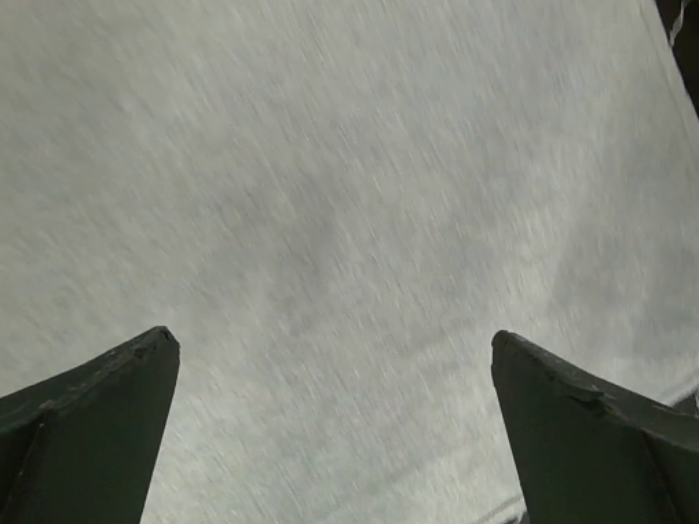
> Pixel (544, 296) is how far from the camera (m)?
0.299 m
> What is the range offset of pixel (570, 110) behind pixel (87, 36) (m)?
0.069 m
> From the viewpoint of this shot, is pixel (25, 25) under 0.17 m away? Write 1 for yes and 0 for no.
0
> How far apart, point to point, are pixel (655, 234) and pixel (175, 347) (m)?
0.292 m
